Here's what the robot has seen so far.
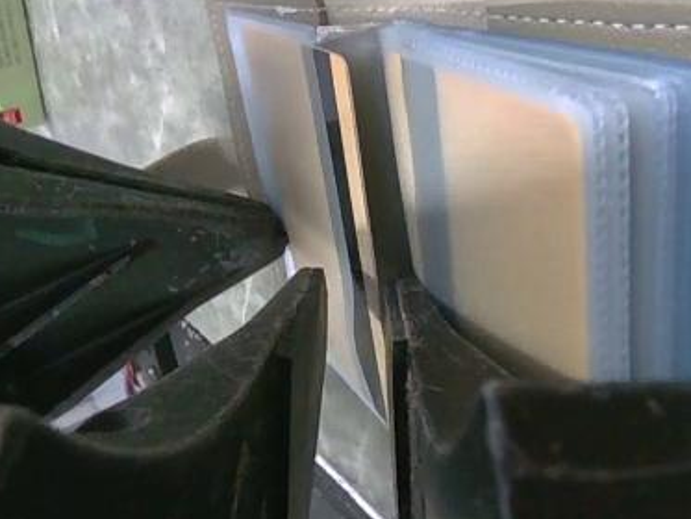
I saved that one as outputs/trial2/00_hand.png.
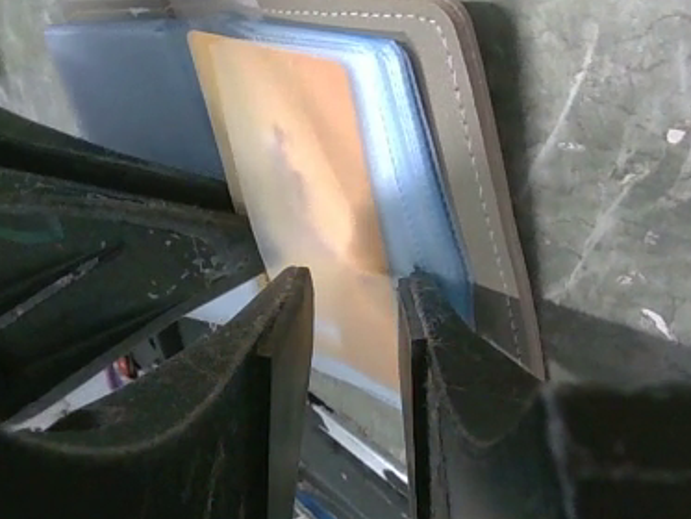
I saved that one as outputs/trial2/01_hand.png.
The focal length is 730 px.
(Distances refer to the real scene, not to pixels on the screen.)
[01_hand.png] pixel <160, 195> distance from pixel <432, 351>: 10.6 centimetres.
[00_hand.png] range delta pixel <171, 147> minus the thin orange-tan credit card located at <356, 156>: 13.1 centimetres.
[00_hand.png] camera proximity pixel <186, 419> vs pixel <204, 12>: Pixel <186, 419>.
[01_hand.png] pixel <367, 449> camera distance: 22.6 centimetres.
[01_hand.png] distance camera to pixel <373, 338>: 17.1 centimetres.
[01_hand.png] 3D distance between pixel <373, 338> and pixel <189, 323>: 14.7 centimetres.
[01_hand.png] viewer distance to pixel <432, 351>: 9.9 centimetres.
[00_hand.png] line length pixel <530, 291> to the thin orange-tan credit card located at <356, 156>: 4.9 centimetres.
